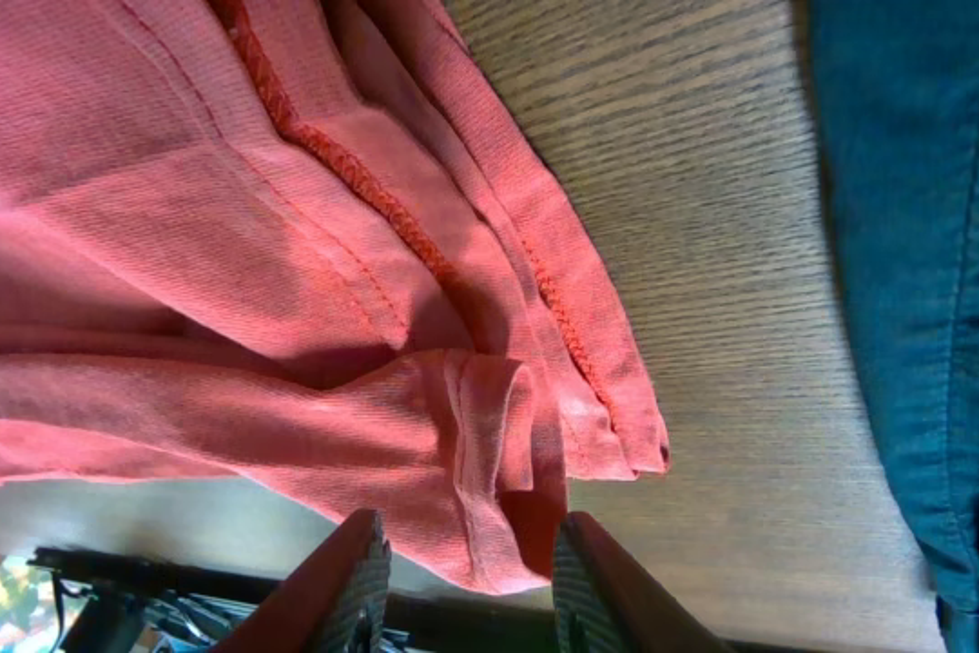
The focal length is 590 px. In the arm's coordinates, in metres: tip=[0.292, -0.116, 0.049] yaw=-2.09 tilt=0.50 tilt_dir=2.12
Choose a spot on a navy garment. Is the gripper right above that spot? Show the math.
Navy garment: at (930, 66)
Going straight down, the gripper lands at: (508, 392)
Offset right in the picture ≈ 0.047 m
Offset up in the picture ≈ 0.059 m
Picture right, in the arm's axes = (cos(yaw), sin(yaw)) = (cos(-2.09), sin(-2.09)) = (-0.496, -0.868)
Picture up, in the arm's axes = (-sin(yaw), cos(yaw)) = (0.868, -0.496)
Move = offset right × picture right + offset up × picture up = 0.047 × (-0.496, -0.868) + 0.059 × (0.868, -0.496) = (0.028, -0.070) m
New position = tip + move = (0.292, -0.116) + (0.028, -0.070) = (0.320, -0.186) m
Length of the move = √(0.028² + (-0.070)²) = 0.075 m
Lined up (within 0.02 m)? 0.075 ≥ 0.02, so no
